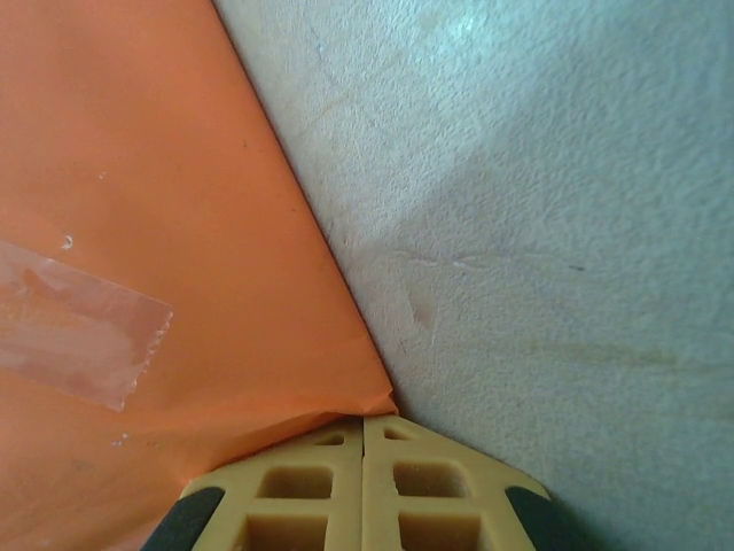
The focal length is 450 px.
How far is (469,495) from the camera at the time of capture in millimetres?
66

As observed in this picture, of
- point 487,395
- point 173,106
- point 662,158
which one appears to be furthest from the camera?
point 173,106

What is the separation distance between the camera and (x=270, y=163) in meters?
0.099

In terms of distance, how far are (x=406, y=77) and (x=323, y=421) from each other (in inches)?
2.28

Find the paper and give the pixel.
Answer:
[138,172]

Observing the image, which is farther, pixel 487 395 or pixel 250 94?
pixel 250 94

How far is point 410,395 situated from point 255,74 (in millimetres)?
85

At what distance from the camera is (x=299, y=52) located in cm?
9.0

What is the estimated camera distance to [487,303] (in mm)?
63

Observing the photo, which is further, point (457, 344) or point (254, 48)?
point (254, 48)

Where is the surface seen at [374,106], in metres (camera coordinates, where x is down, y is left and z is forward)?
(-0.027, -0.002, 0.073)

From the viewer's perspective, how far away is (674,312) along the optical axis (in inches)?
1.66

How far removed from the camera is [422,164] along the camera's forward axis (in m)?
0.067

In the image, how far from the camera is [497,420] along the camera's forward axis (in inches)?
2.66

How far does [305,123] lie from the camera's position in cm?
9.6

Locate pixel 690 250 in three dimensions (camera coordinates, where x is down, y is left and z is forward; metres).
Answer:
(-0.002, -0.029, 0.040)

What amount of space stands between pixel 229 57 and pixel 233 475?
93 millimetres

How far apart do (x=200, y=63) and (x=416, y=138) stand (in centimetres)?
6.5
